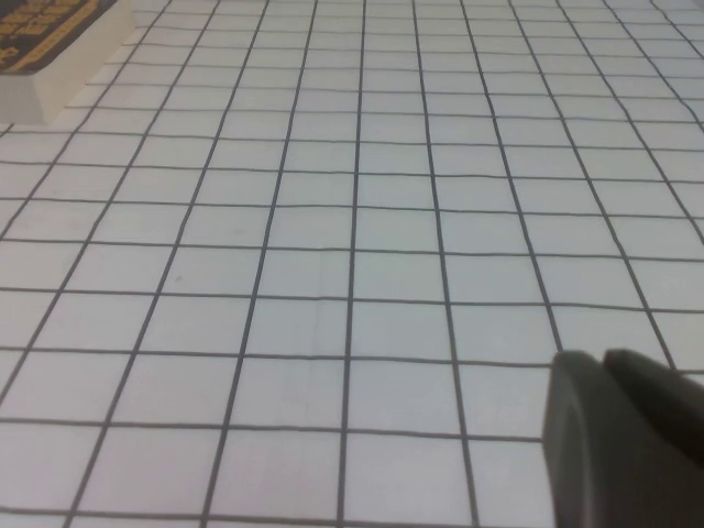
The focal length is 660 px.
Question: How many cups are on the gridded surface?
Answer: There are no cups in view.

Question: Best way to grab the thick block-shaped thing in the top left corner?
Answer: Move the camera until all of it is in view, then grip it firmly by two opposite sides.

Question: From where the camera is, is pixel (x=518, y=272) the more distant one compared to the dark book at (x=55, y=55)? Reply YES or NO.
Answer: NO.

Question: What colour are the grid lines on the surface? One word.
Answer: Black

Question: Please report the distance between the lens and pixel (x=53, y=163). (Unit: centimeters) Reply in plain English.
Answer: Roughly 41 centimetres from the viewpoint.

